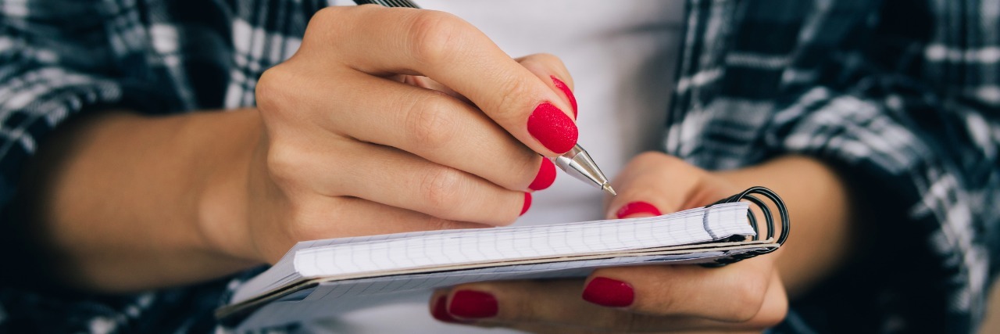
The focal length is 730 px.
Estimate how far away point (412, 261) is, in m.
0.199
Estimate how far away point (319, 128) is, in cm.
24.7
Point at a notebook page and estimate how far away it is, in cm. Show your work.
Pixel: (502, 246)
Endpoints: (238, 290), (742, 218)
Size in the image = √((742 - 238)² + (290 - 218)²) = 509 px
True size ≈ 14.2 cm
Distance from the camera = focal length · true size / size in the image = 730 · 14.2 / 509 = 20.4 cm
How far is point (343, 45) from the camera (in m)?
0.235
